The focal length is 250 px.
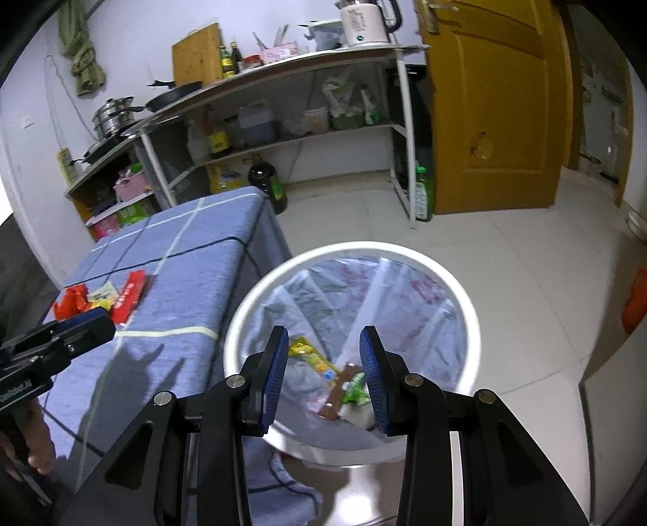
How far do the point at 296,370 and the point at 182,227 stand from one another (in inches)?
13.11

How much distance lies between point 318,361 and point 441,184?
0.909 meters

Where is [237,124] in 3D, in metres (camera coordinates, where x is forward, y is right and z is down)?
(0.990, -0.406, -0.702)

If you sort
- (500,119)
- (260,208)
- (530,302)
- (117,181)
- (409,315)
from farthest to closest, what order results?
(117,181), (500,119), (530,302), (260,208), (409,315)

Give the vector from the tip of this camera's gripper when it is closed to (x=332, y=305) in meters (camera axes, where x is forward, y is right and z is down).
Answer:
(0.209, 0.013, 0.010)

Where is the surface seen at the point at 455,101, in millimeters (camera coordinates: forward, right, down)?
(670, 500, -639)

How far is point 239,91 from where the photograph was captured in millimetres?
922

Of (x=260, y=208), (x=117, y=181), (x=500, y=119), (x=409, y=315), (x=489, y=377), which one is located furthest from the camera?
(x=117, y=181)

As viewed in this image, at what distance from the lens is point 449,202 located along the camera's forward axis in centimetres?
96.1

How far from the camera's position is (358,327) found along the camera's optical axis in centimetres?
33.3

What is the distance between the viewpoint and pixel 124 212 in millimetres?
979

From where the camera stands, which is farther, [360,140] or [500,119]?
[360,140]

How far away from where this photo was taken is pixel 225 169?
116.8cm

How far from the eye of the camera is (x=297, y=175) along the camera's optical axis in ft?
4.238

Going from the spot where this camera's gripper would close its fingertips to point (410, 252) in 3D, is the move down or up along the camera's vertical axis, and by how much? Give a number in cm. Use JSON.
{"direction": "up", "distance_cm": 5.9}

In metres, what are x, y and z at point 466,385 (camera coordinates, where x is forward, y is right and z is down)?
(0.154, 0.112, 0.088)

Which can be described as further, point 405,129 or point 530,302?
point 405,129

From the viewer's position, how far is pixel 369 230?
102.5 centimetres

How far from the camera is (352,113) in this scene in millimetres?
906

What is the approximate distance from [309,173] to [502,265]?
1.045 m

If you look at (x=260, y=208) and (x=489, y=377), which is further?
(x=489, y=377)

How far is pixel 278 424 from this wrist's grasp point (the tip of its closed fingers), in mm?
112

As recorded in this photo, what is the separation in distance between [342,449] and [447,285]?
7.07 inches

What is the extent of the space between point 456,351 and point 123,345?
36.9cm

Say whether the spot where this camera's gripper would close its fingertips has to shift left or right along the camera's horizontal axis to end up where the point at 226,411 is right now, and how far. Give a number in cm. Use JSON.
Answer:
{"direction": "left", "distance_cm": 2.9}

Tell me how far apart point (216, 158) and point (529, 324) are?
1.433 m

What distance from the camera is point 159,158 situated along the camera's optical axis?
827 millimetres
